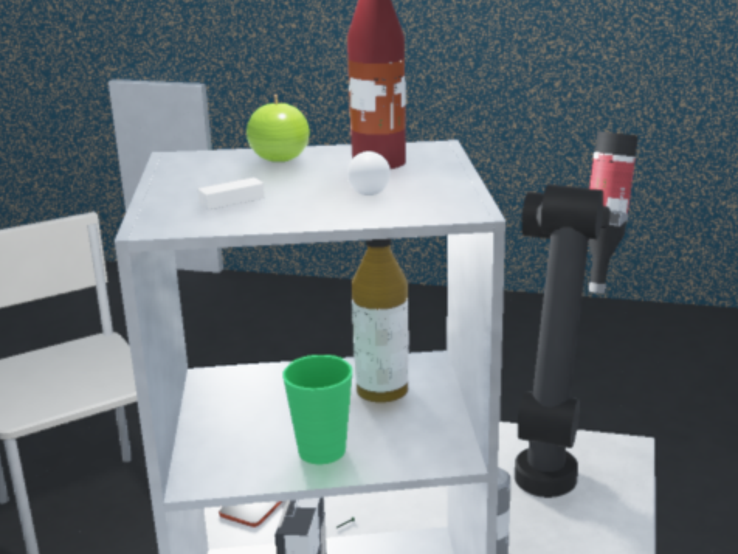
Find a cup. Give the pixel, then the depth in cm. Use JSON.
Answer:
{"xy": [320, 405], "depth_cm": 100.8}

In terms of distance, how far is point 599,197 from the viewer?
1381mm

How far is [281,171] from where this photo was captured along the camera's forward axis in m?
1.060

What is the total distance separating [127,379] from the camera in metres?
2.821

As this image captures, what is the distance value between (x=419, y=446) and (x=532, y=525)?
0.407 m

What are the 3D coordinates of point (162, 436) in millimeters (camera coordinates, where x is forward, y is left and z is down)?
(1012, 208, 161)

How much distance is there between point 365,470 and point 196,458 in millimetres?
184

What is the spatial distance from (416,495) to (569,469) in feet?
0.770

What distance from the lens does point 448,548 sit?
1339 millimetres

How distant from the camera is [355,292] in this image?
1.116 meters

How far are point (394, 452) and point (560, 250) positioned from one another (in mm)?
482

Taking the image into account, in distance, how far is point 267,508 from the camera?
1446 mm

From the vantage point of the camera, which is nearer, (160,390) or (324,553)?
(160,390)

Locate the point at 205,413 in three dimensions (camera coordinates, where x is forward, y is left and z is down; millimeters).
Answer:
(1151, 188, 158)

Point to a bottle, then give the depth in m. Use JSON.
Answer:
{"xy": [377, 64], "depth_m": 1.009}

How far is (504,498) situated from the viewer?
1271 mm

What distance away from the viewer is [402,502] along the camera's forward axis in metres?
1.457
